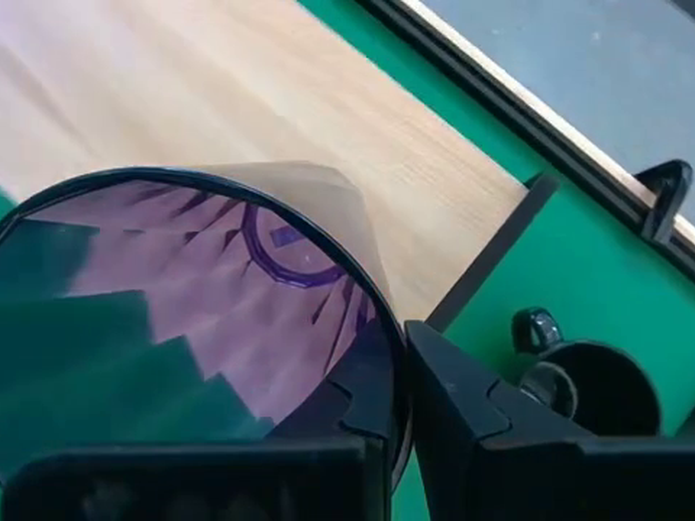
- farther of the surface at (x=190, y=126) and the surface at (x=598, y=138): surface at (x=598, y=138)
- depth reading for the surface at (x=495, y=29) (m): 1.28
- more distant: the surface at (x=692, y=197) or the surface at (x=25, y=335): surface at (x=692, y=197)
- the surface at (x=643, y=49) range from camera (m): 1.29
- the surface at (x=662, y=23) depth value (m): 1.30
